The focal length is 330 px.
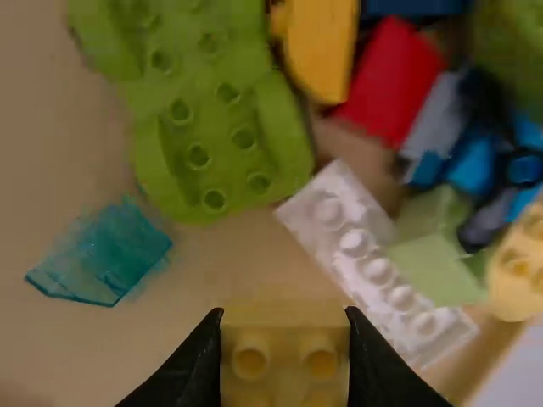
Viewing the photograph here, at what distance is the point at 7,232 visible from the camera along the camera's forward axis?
0.467 ft

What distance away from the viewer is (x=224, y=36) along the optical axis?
106mm

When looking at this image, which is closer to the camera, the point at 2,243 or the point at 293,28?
the point at 293,28

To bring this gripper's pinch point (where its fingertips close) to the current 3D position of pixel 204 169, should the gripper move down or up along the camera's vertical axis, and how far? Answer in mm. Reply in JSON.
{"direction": "up", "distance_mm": 47}

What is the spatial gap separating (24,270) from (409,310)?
168 mm

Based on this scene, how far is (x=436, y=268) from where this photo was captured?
115 mm

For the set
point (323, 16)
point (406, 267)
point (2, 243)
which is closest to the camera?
point (323, 16)

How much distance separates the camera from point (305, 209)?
12.6cm

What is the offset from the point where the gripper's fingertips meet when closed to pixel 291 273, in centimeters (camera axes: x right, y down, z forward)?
(0.5, -0.5, 5.3)

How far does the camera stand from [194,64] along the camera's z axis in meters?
0.108

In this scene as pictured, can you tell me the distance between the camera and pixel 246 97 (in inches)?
4.31

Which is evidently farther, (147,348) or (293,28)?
(147,348)

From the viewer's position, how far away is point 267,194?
0.378ft

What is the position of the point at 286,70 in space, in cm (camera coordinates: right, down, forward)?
(0.2, -4.3, 10.5)

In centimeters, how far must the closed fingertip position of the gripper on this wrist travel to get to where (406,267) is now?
5.5

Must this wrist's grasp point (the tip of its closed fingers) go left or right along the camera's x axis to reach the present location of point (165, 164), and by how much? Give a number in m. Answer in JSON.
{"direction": "left", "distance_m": 0.036}

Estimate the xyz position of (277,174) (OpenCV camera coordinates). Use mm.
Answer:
(-1, -11, 114)

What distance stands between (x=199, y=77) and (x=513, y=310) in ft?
0.491

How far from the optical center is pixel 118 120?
13.3cm

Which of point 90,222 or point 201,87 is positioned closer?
point 201,87

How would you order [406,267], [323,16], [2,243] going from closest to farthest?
[323,16] → [406,267] → [2,243]

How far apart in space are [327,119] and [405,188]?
0.044 meters

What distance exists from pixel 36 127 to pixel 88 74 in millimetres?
31

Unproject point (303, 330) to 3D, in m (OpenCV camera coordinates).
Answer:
(0.006, 0.030, 0.081)

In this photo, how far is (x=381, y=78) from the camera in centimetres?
10.4

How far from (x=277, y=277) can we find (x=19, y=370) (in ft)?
0.434

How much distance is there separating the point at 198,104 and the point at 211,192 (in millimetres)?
30
